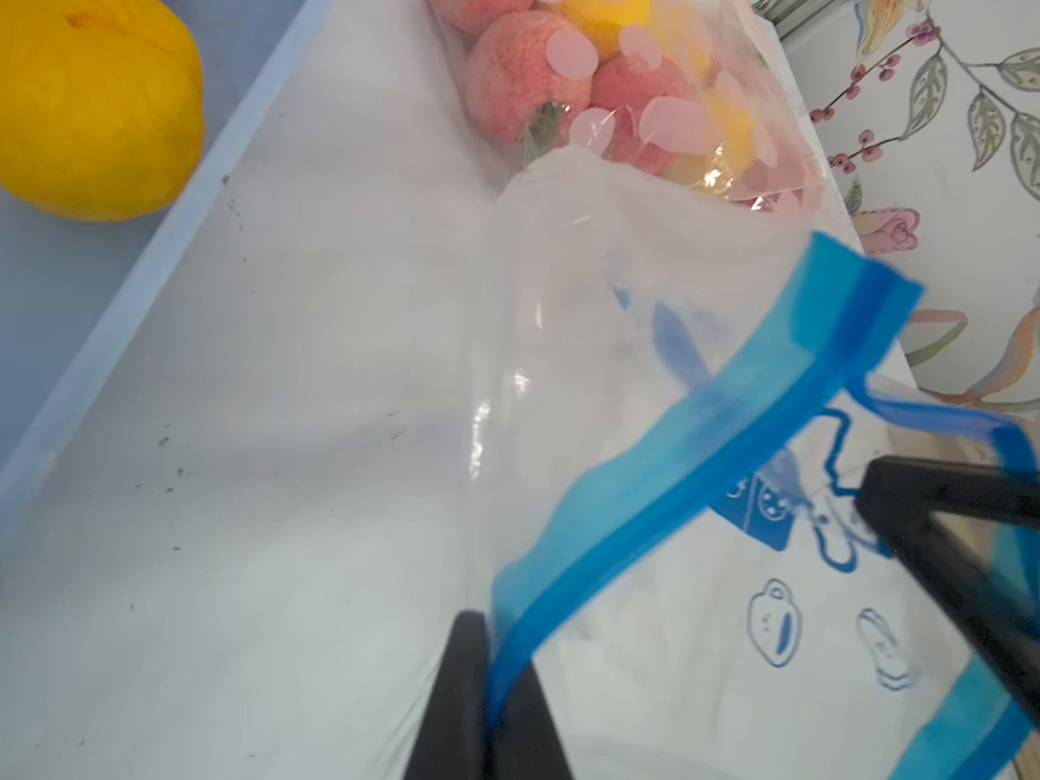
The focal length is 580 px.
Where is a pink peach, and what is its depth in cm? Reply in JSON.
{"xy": [513, 77], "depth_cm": 26.6}
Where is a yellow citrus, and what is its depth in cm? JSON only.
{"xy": [74, 74], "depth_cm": 14.6}
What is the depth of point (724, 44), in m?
0.37
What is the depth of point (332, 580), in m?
0.20
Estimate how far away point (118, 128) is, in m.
0.15
